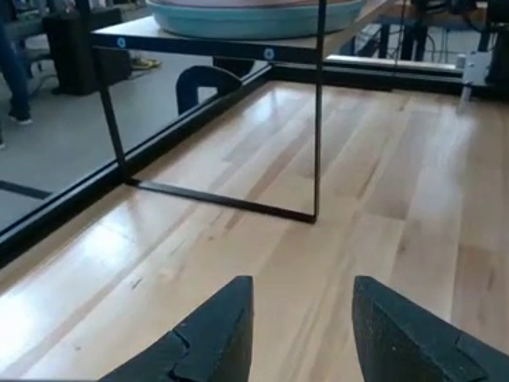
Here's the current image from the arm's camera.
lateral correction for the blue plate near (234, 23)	Left.
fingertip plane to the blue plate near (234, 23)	23.8 centimetres.
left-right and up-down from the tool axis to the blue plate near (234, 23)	Left 3.5 centimetres / up 7.9 centimetres.
